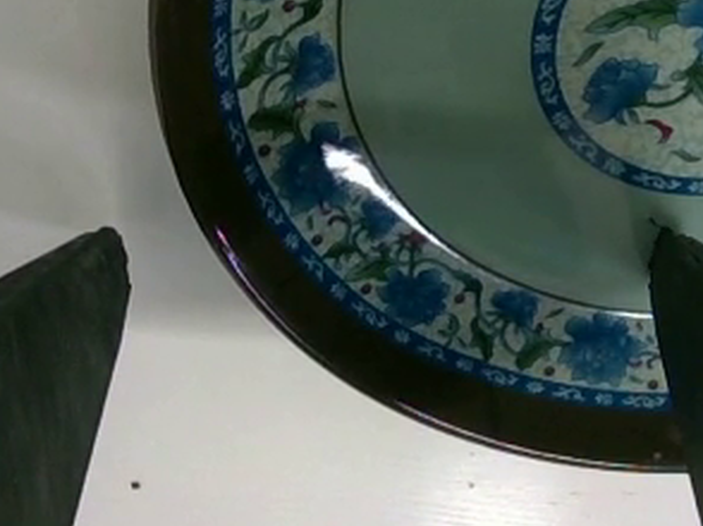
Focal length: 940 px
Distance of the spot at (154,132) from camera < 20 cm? yep
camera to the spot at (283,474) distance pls 20.8 cm
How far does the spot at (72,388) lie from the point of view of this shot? 13.5 cm
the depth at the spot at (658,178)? 13.7 cm
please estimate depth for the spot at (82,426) 13.9 cm
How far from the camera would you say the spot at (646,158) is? 13.5 cm
